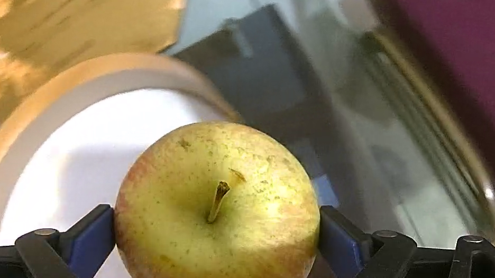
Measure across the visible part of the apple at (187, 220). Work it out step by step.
Actual size ≈ 6.4 cm
Edge pixels: (114, 220), (318, 220)
Size in pixels = 318 − 114 = 204 px
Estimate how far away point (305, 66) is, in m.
0.421
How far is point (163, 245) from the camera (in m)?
0.111
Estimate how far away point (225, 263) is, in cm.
10.7
